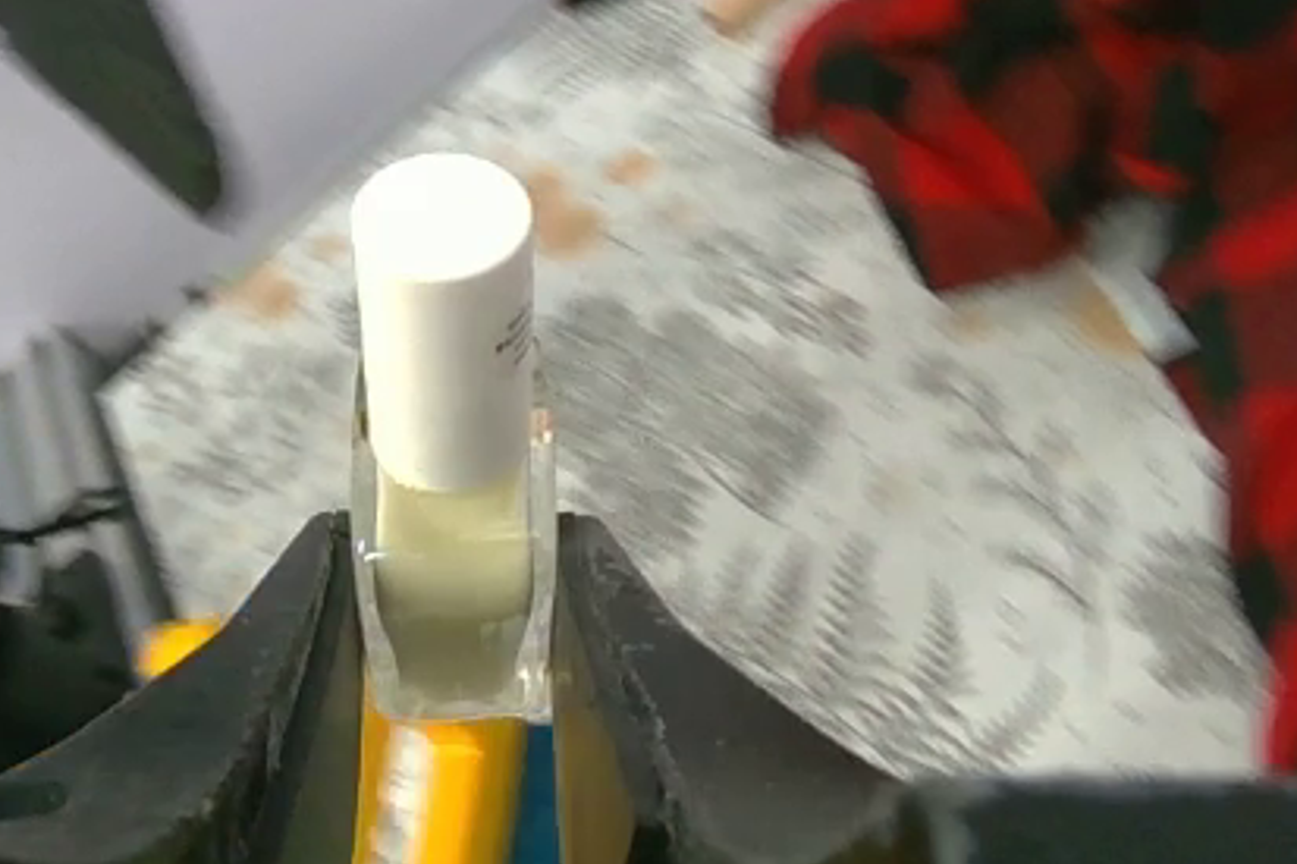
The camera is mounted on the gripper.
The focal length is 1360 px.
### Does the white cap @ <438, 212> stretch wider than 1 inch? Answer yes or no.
no

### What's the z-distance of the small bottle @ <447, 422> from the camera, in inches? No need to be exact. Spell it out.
five inches

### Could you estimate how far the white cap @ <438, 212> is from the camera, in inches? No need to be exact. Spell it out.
five inches

